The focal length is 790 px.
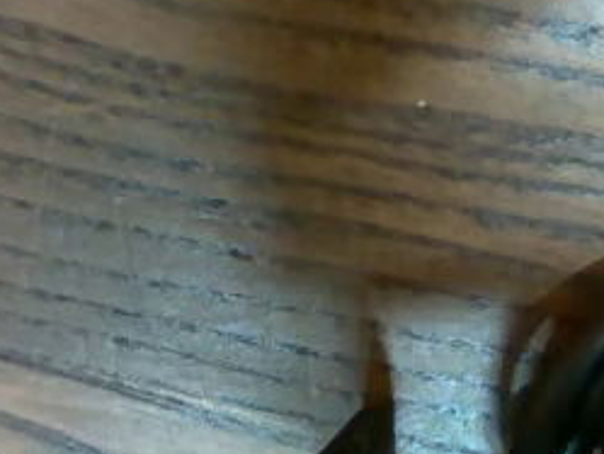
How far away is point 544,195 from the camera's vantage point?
81 millimetres

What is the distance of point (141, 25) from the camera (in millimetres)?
82

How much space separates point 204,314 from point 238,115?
0.024 m

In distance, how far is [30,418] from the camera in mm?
105

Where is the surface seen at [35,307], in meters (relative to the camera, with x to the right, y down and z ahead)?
(-0.029, 0.009, 0.098)

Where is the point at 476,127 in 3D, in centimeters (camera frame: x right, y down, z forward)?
(1.8, -1.0, 8.0)

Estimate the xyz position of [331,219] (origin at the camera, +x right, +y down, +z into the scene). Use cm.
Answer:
(0.3, -0.1, 8.7)

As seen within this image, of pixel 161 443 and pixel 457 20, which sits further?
pixel 161 443

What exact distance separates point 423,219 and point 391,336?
1.5 cm

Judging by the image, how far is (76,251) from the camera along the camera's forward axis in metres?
0.094

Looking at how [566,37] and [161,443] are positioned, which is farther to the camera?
[161,443]

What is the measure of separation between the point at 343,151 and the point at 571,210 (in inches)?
0.99

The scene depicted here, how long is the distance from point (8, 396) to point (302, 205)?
0.044 metres

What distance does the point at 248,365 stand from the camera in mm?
97

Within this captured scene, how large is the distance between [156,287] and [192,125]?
2.0cm

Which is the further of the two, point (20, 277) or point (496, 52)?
point (20, 277)

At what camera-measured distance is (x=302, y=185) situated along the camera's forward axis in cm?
8.6

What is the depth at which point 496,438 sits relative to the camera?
9.6cm

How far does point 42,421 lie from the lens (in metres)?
0.105

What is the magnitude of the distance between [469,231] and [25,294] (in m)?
0.050

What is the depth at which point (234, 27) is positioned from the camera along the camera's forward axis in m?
0.080
